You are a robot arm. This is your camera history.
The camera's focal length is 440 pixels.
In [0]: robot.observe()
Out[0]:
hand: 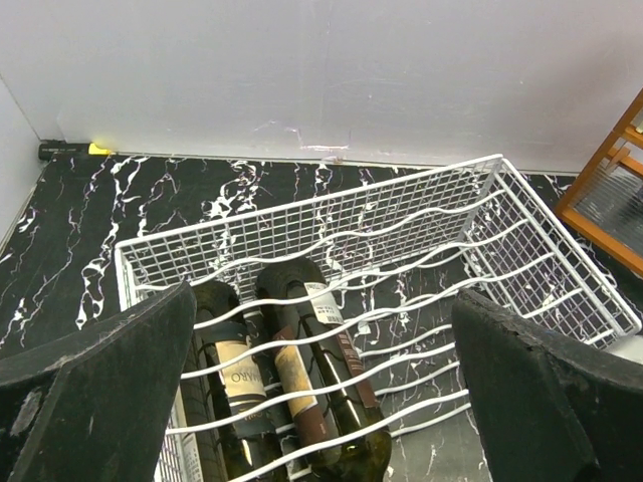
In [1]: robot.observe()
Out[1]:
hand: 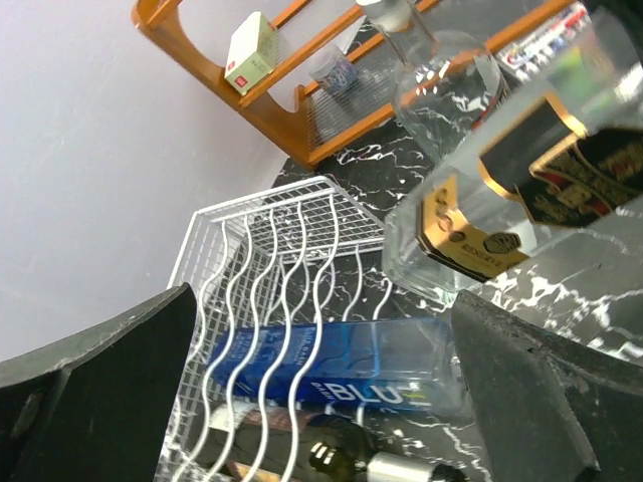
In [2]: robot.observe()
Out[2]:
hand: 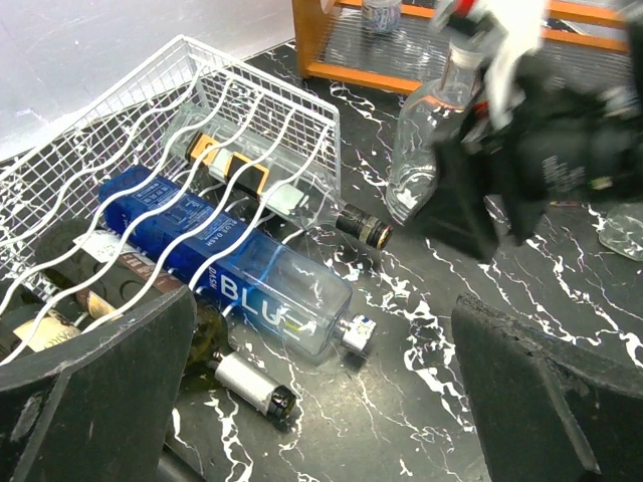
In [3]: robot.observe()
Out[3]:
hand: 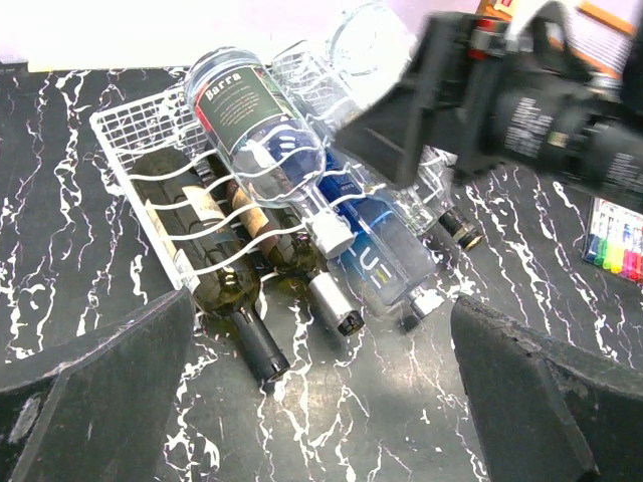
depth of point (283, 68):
0.49 m.
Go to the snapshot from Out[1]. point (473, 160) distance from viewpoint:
0.23 m.
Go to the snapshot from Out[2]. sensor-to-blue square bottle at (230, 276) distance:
0.40 m.
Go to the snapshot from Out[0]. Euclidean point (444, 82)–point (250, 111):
0.26 m.
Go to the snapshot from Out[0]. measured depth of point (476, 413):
0.12 m.
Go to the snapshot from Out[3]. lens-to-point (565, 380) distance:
0.08 m.
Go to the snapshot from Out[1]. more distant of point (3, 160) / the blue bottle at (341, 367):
Point (3, 160).
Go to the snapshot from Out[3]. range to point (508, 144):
0.25 m.
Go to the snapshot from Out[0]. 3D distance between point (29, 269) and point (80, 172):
0.16 m.
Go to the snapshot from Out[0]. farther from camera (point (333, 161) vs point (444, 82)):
Point (333, 161).
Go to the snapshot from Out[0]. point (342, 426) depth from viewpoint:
0.34 m.
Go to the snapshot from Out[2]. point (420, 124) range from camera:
0.40 m.
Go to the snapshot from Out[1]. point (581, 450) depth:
0.07 m.
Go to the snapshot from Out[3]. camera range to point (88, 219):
0.54 m.
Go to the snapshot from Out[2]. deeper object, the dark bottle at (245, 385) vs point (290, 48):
Point (290, 48).
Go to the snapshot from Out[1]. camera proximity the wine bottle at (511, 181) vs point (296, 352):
The wine bottle at (511, 181).
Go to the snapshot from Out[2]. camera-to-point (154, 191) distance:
0.45 m.
